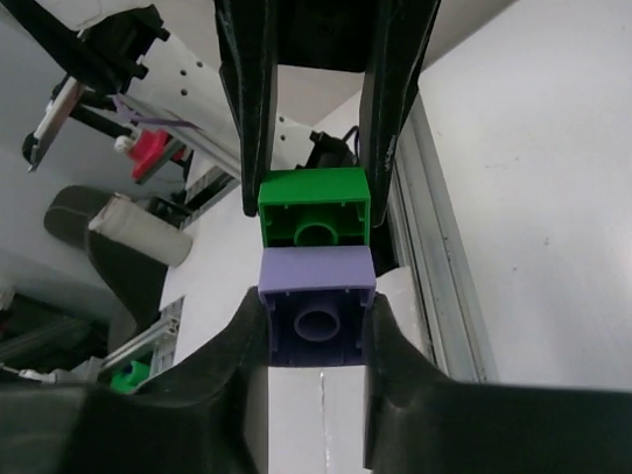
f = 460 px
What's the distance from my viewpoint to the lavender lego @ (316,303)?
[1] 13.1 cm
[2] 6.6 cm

1

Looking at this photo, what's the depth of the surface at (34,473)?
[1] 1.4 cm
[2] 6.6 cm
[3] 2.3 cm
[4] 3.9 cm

4

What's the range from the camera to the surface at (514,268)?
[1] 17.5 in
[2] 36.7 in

1

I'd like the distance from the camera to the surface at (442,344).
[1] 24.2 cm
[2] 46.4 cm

2

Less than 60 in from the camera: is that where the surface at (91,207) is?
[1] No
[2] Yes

1

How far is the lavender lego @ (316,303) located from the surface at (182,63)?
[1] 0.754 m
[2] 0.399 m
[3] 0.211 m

2

